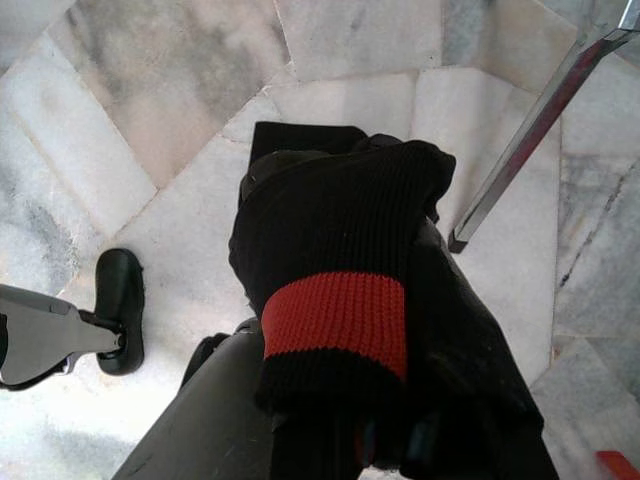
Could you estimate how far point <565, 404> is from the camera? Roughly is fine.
About 65 centimeters.

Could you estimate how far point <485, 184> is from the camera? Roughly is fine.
About 58 centimeters.

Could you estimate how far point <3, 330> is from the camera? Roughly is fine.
About 37 centimeters.

